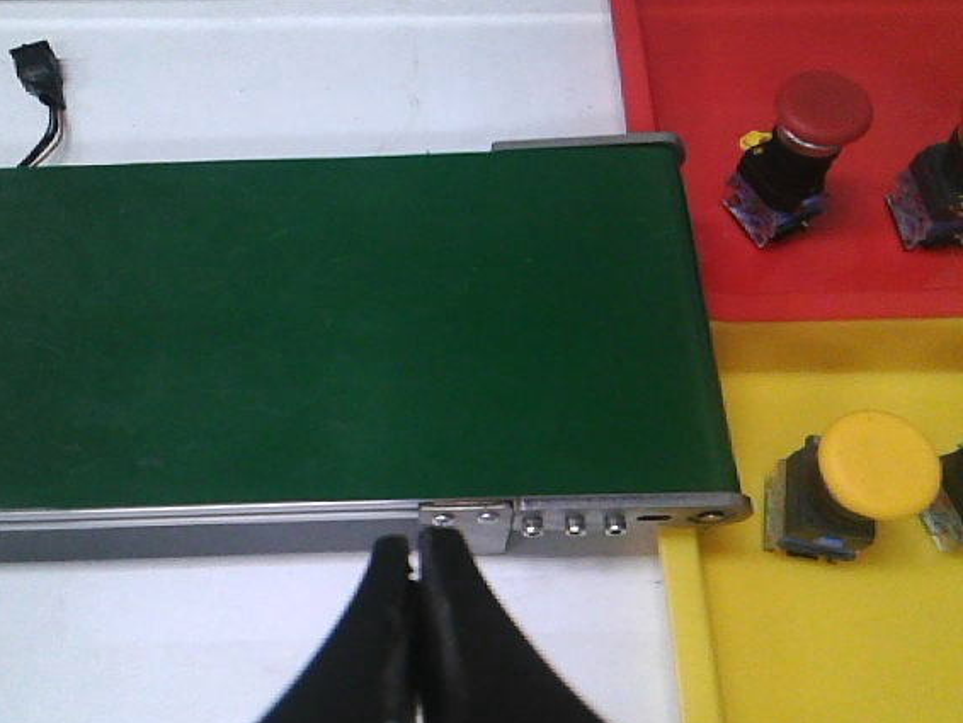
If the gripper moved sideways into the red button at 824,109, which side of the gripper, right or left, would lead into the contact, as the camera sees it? right
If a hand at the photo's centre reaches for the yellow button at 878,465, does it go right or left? right
